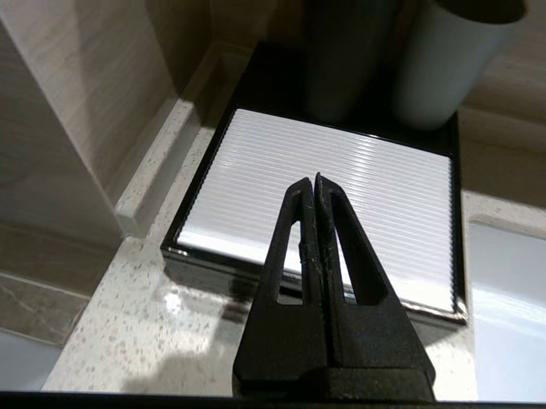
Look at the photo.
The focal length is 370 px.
From where the camera is, is the spot at pixel (x=534, y=338) the more distant one compared to the spot at pixel (x=265, y=218)?
(1) Yes (2) No
Answer: 1
Of the two, the spot at pixel (x=108, y=29) and the spot at pixel (x=533, y=64), which is closest to the camera?
(1) the spot at pixel (x=533, y=64) (2) the spot at pixel (x=108, y=29)
Answer: 2
Distance from the spot at pixel (x=265, y=218) to the spot at pixel (x=489, y=21)?
(1) 5.6 centimetres (2) 11.4 centimetres (3) 23.1 centimetres
Answer: 3
At what distance from the camera does the spot at pixel (x=489, y=21) appear?
(1) 28.3 centimetres (2) 17.2 centimetres (3) 46.6 centimetres
Answer: 1
what is distance of the spot at pixel (x=206, y=302) to the camera
(1) 5.5 centimetres (2) 30.5 centimetres (3) 9.8 centimetres (4) 17.3 centimetres
Answer: 2
The spot at pixel (x=532, y=192) — depth?
(1) 39.2 centimetres (2) 22.9 centimetres (3) 7.8 centimetres (4) 13.3 centimetres
Answer: 1
Calculate the distance from the spot at pixel (x=206, y=302) to the spot at pixel (x=533, y=64).
(1) 37.7 centimetres (2) 24.6 centimetres
Answer: 1
Give an estimate of the distance between the spot at pixel (x=532, y=192) and the spot at pixel (x=534, y=338).
(1) 19.5 centimetres (2) 10.9 centimetres (3) 6.1 centimetres
Answer: 1
